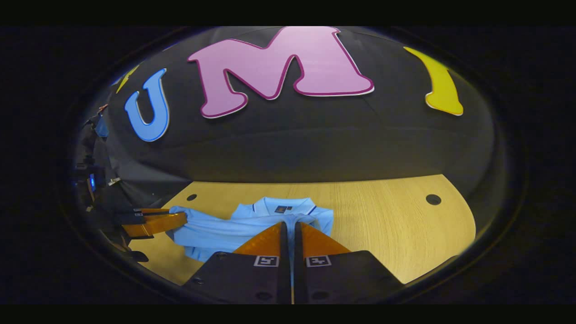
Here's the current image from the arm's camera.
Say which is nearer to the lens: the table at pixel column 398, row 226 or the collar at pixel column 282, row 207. The table.
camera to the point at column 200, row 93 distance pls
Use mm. 280 mm.
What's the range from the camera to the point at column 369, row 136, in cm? 31.6 cm.
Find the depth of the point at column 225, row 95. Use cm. 28.3 cm.
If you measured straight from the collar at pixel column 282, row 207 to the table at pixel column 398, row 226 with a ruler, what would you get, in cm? 30.9 cm.
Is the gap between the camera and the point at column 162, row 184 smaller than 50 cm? No.
